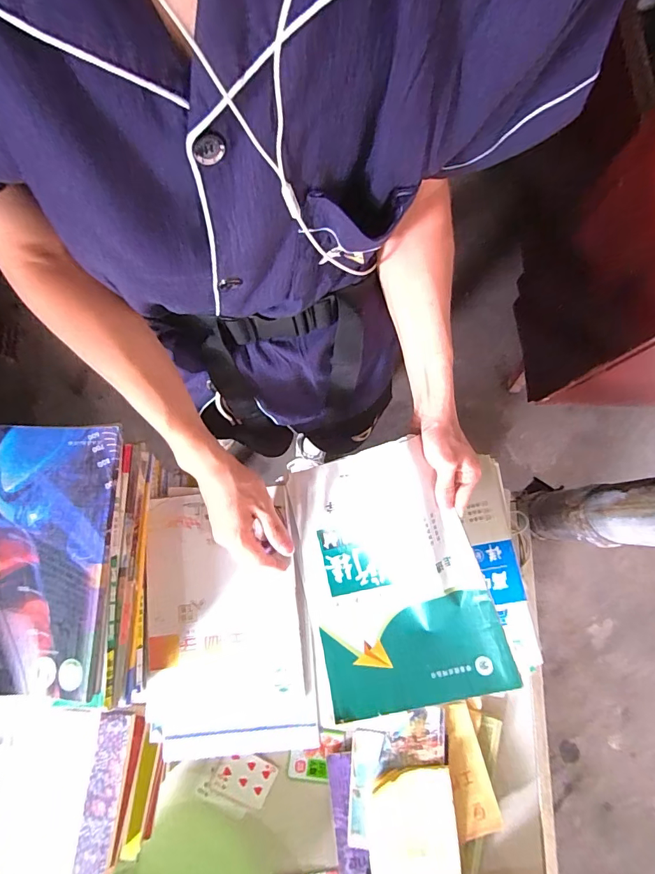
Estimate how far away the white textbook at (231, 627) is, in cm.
50.9
